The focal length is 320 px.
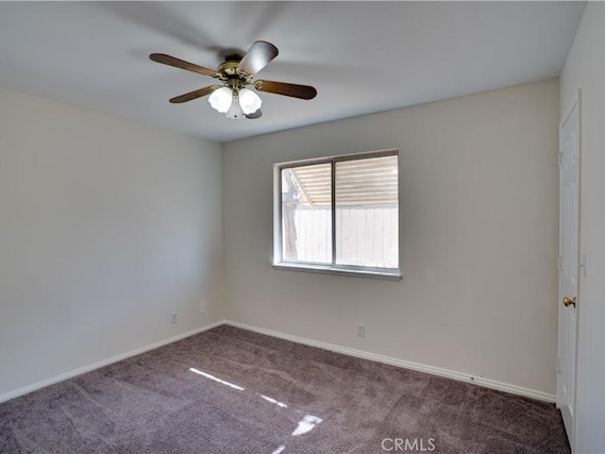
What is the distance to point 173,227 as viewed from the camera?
3.75 metres

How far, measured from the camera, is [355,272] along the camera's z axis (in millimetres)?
3203

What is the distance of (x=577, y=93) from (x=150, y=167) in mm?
3591

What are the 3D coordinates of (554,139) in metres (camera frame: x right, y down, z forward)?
(1.81, -0.63, 2.27)

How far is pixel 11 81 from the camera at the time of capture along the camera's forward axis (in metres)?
2.41

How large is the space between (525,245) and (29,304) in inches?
155

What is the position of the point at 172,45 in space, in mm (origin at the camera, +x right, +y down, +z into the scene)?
(-750, -1055, 1902)

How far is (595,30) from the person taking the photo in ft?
4.42

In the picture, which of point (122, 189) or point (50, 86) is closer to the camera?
point (50, 86)

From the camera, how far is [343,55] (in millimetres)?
1997

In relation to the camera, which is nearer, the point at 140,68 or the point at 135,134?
the point at 140,68

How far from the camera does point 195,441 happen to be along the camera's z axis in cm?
203

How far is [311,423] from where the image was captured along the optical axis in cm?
217

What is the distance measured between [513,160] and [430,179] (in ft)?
2.05

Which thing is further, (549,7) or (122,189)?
(122,189)

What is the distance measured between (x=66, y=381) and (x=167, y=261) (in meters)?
1.36

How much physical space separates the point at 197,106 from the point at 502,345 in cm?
324

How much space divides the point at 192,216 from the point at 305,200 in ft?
4.57

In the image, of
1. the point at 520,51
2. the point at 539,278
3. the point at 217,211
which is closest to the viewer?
the point at 520,51

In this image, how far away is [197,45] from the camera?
1903mm

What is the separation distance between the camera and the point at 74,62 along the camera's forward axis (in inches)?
83.1

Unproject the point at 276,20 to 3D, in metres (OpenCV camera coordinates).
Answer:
(-0.13, -1.06, 1.66)

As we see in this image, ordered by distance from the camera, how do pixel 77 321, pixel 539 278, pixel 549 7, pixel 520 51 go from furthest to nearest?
pixel 77 321 > pixel 539 278 > pixel 520 51 > pixel 549 7
